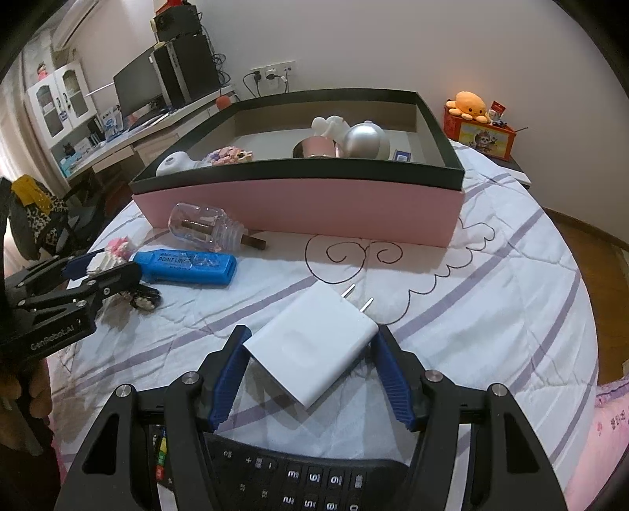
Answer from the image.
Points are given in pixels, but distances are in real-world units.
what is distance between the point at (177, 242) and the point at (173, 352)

10.6 centimeters

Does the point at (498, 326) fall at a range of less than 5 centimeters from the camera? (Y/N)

N

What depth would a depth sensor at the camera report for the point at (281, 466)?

7.6 centimeters

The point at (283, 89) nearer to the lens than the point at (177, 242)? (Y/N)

N

